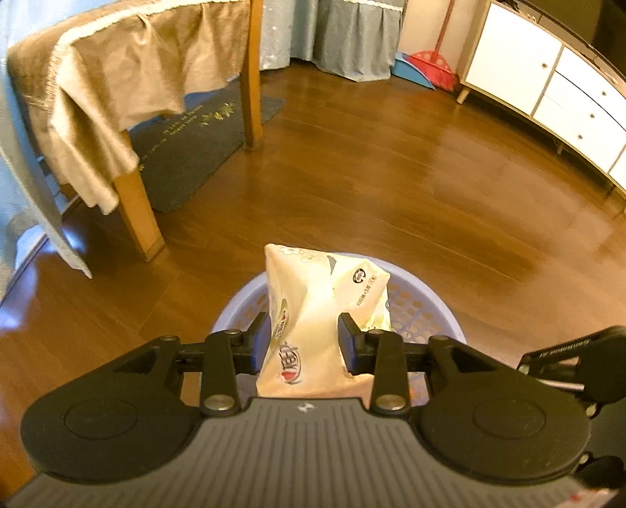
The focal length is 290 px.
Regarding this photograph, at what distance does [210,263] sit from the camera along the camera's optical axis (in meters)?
0.498

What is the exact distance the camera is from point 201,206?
573 mm

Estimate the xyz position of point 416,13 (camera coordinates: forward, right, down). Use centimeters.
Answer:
(100.2, 54.4, -116.7)

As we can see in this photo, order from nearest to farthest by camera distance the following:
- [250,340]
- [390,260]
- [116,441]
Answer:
[116,441] < [250,340] < [390,260]

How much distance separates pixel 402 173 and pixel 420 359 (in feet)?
2.269

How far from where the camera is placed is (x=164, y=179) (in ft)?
1.996

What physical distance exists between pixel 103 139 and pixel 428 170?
748 millimetres

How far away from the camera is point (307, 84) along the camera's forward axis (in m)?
0.987

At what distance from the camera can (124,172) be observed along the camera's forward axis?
25.6 cm

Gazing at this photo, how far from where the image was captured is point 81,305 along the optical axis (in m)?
0.413

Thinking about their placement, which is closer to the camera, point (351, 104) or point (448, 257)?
point (448, 257)

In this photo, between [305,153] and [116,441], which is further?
[305,153]

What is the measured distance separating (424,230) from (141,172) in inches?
26.73

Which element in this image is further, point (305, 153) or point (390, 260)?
point (305, 153)

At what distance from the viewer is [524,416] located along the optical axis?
4.4 centimetres

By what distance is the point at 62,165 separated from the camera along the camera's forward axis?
248 mm

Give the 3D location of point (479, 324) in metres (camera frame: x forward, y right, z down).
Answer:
(0.475, 0.333, 0.144)

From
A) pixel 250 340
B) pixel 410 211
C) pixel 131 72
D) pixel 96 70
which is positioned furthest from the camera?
pixel 410 211

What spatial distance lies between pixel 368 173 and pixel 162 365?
685 mm

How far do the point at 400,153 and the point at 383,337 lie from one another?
0.772m

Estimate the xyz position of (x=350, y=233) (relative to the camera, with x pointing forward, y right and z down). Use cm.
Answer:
(57.2, 8.9, -3.4)

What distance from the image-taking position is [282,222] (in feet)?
1.869

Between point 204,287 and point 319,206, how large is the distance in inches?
11.27
